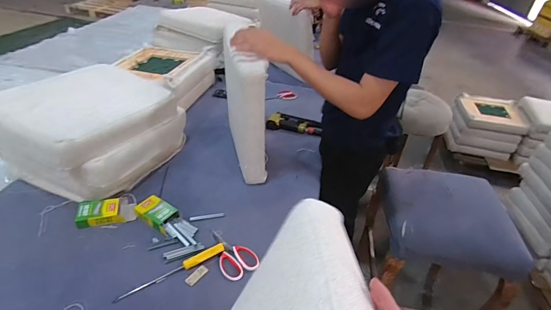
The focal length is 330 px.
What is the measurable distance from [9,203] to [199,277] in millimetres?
635

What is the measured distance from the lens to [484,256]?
3.702ft

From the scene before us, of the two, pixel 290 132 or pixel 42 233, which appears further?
pixel 290 132

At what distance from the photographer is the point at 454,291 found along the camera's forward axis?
187.9 cm

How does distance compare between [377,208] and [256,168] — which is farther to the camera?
[377,208]

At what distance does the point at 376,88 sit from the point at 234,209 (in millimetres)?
555

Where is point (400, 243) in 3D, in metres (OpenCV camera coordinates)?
(0.418, 0.296, 1.094)

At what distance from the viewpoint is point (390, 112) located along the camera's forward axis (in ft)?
3.412

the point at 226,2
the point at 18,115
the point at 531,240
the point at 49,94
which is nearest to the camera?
the point at 18,115

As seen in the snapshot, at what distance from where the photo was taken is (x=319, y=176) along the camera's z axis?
1.220 metres

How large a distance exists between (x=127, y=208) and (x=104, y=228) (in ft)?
0.287

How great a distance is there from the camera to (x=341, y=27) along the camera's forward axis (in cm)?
106.8

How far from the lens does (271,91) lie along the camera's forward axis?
1.717 m

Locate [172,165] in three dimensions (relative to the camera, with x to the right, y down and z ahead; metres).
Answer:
(-0.374, 0.040, 1.189)

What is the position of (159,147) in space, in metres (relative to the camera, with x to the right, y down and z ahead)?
(-0.406, -0.028, 1.150)

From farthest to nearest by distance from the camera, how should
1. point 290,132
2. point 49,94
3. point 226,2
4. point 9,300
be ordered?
point 226,2, point 290,132, point 49,94, point 9,300

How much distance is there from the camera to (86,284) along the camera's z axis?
2.661 feet

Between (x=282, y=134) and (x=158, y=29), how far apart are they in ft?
3.425

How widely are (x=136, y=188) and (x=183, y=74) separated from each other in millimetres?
592

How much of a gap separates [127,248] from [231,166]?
43.8 cm

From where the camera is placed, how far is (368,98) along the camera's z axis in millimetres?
892

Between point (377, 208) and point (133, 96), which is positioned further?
point (377, 208)

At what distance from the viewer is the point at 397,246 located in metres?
1.099
